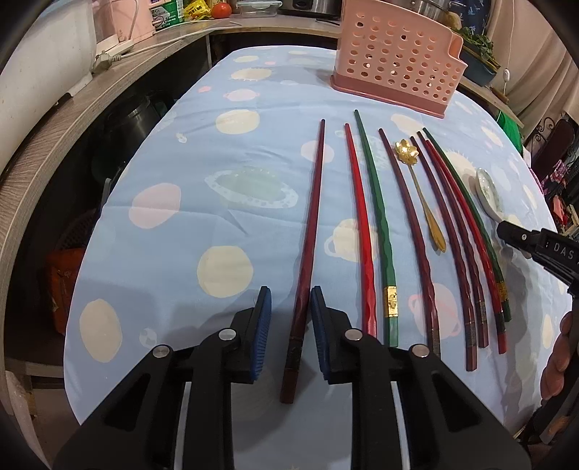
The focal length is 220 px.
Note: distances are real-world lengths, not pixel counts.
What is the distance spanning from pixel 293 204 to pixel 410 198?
98 mm

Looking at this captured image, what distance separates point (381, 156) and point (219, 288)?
7.06 inches

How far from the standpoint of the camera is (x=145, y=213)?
5.81 inches

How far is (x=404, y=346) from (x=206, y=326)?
0.399 ft

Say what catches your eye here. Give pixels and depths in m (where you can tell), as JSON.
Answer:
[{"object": "pink perforated holder", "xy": [398, 58], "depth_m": 0.188}, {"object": "white ceramic spoon", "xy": [489, 192]}, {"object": "gold flower-headed spoon", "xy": [422, 192], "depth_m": 0.173}, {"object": "green chopstick", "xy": [376, 213], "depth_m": 0.158}, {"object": "bright red chopstick", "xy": [363, 237], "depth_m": 0.146}, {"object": "blue patterned cloth", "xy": [174, 159], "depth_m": 0.175}]

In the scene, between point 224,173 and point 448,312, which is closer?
point 448,312

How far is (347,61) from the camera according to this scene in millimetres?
214

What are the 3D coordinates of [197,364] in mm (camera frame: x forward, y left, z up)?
(60, 31, -43)

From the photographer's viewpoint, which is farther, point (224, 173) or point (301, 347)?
point (224, 173)

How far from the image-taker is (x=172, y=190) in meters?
0.16

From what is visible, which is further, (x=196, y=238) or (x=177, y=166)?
(x=177, y=166)

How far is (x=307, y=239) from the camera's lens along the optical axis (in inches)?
5.67

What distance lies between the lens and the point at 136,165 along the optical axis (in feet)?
0.56

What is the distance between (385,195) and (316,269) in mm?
88

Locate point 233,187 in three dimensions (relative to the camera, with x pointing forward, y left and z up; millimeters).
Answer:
(162, 43, 36)

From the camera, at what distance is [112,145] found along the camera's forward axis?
0.33 metres

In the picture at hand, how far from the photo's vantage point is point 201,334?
0.11m

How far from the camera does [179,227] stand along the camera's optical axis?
14.4 centimetres
